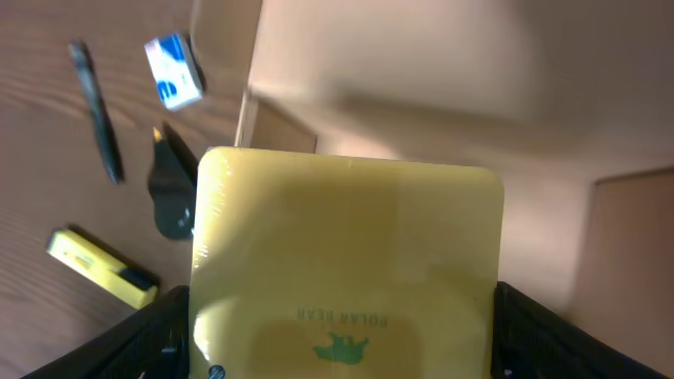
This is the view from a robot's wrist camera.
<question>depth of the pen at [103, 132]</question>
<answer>~0.30 metres.</answer>
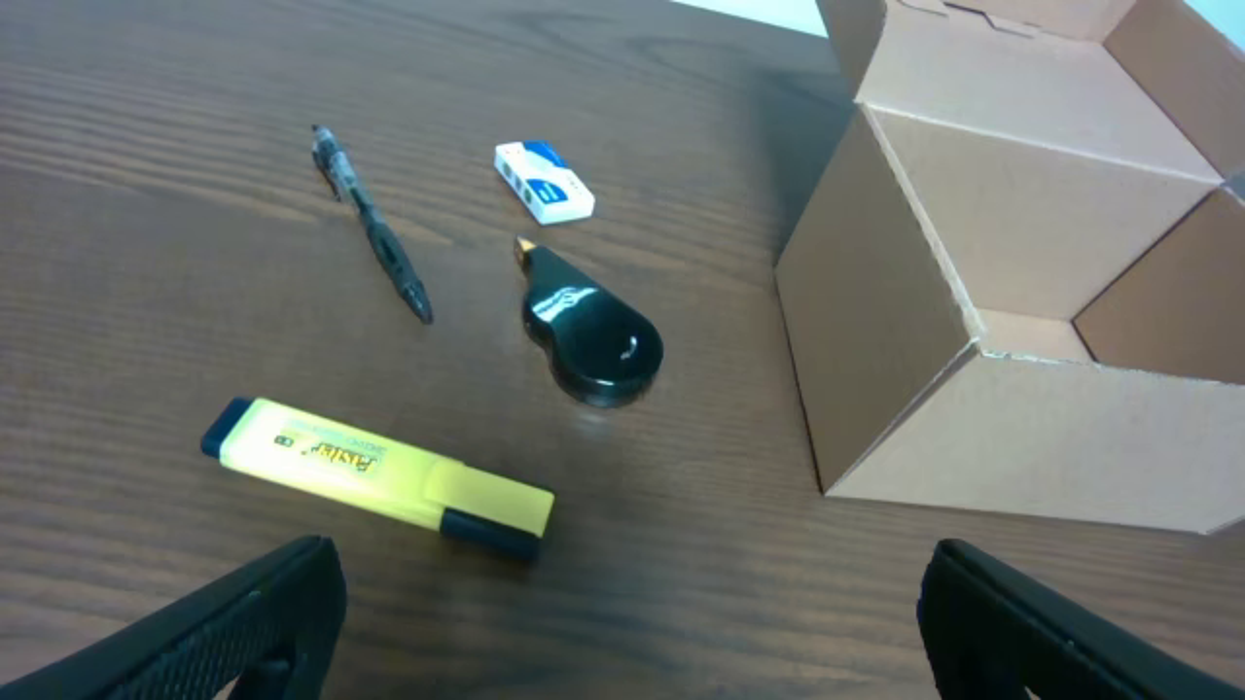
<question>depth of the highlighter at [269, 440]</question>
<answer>~0.21 metres.</answer>
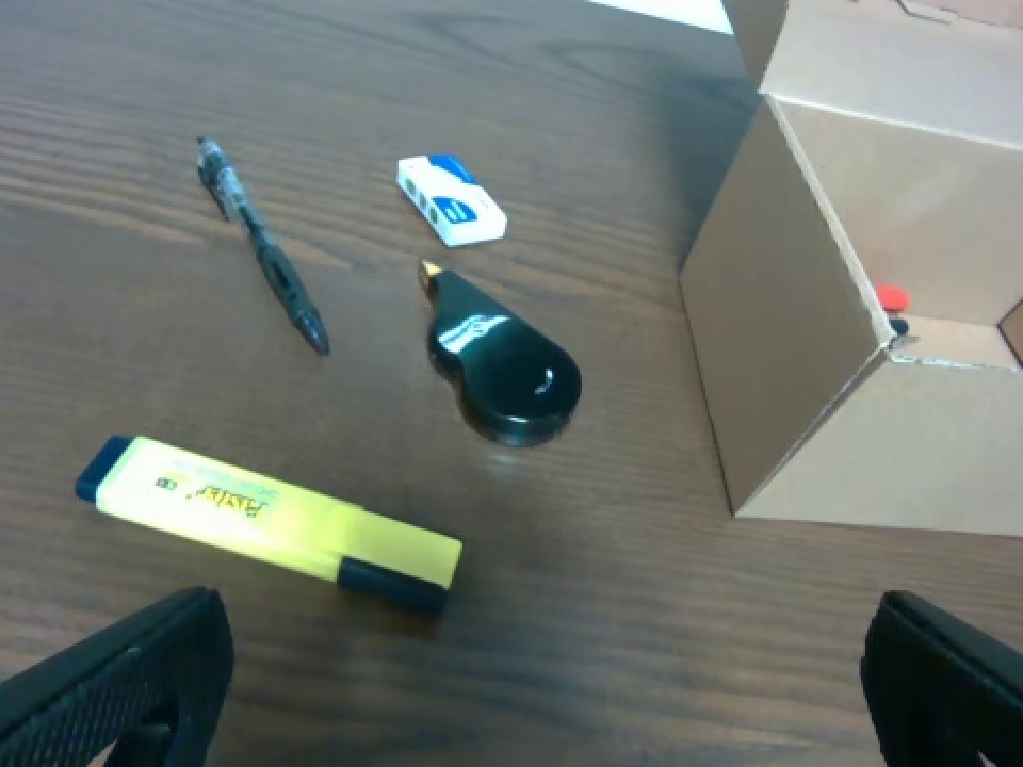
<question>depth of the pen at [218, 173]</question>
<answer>~0.31 metres.</answer>
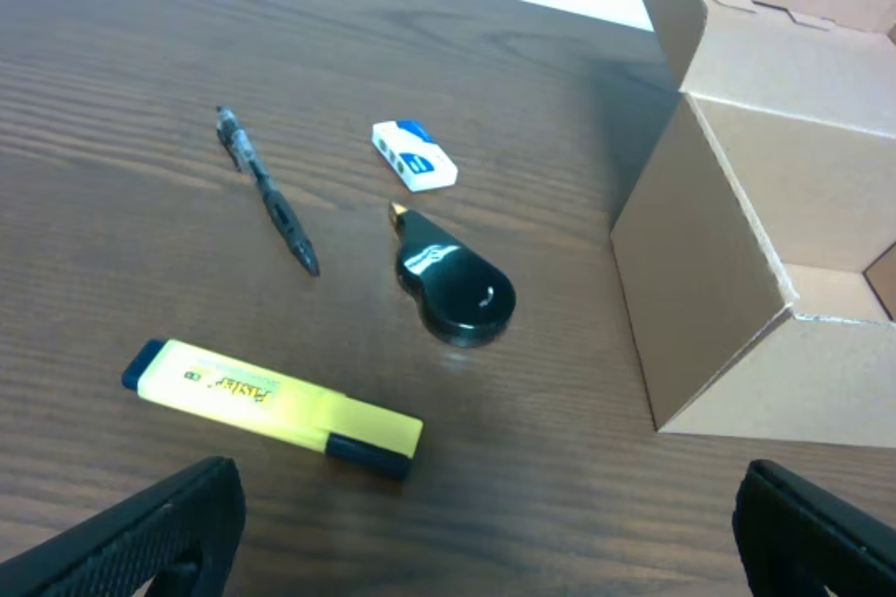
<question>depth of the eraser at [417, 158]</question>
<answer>~0.32 metres.</answer>
